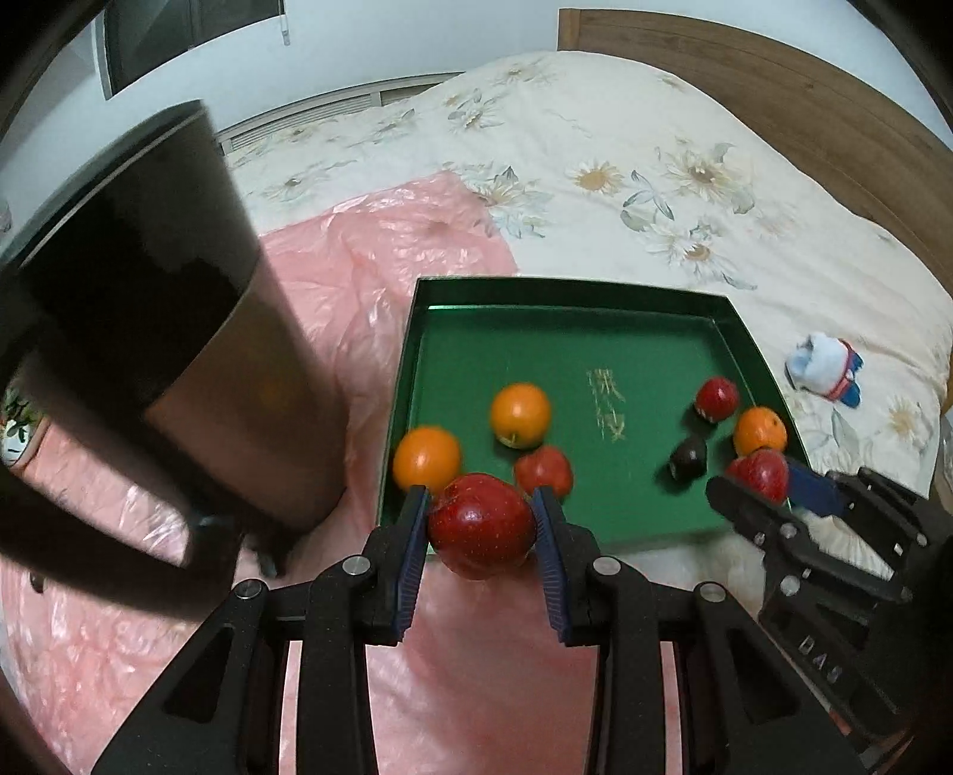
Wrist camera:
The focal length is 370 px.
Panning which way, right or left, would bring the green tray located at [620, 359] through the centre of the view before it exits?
right
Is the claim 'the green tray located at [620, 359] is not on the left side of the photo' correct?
yes
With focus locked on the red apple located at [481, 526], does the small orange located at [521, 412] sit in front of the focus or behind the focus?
behind the focus
